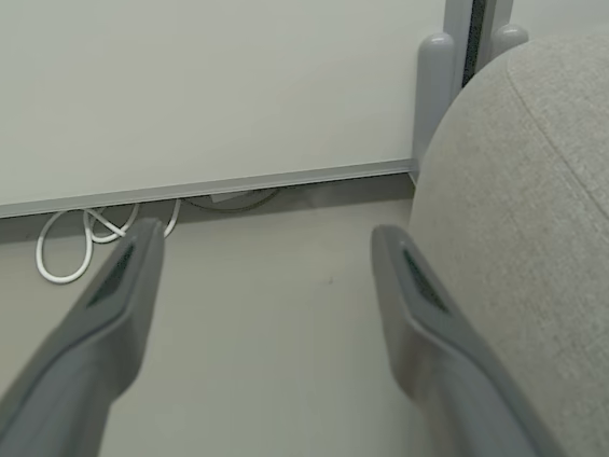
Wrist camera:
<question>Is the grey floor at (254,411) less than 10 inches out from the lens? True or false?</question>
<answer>false</answer>
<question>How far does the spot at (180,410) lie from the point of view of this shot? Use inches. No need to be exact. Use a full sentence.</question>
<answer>The camera is separated from the spot at (180,410) by 21 inches.</answer>
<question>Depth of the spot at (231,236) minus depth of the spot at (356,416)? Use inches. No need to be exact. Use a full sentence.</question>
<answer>The spot at (231,236) sits deeper in the scene than the spot at (356,416), by 8 inches.</answer>
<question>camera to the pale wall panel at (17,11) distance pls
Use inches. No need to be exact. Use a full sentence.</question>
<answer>From the viewpoint of this photo, the pale wall panel at (17,11) is 20 inches away.</answer>
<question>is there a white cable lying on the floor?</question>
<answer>yes, there is</answer>
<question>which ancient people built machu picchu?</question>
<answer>machu picchu was built by the inca.</answer>
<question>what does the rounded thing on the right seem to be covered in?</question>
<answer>light grey fabric</answer>
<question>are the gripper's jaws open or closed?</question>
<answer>open</answer>
